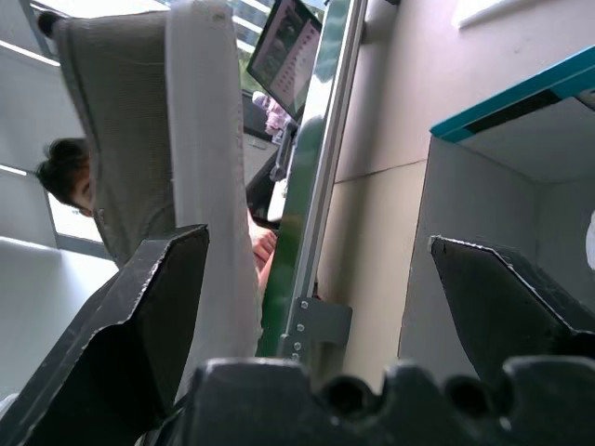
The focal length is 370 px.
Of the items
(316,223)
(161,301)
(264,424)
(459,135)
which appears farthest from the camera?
(316,223)

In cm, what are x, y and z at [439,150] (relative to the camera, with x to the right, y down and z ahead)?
(7.9, -3.9, 19.9)

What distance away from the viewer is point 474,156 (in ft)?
0.68

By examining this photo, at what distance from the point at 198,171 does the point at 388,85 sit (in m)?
0.40

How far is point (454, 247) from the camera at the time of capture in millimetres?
93

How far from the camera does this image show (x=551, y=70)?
0.449 ft

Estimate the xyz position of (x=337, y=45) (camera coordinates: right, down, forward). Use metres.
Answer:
(0.057, -0.237, 0.487)

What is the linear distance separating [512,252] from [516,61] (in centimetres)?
27.1

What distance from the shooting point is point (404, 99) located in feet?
1.37

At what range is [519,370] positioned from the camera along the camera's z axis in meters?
0.05

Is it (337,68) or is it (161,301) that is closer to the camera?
(161,301)

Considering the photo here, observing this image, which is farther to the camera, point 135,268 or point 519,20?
point 519,20

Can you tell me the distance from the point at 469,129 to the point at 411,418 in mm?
174

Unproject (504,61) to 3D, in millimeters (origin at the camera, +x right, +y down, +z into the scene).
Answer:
(168, -129, 291)

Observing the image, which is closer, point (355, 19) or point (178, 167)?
point (178, 167)

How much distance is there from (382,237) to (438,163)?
191 millimetres

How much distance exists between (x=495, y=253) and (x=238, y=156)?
86 mm

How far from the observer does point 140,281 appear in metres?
0.07

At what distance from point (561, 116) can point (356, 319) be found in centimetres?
27.2

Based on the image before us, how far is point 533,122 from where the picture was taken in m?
0.17

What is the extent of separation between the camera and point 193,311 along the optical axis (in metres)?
0.09

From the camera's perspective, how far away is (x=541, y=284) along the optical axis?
0.07 meters

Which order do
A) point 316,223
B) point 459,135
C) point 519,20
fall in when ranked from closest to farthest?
point 459,135
point 519,20
point 316,223
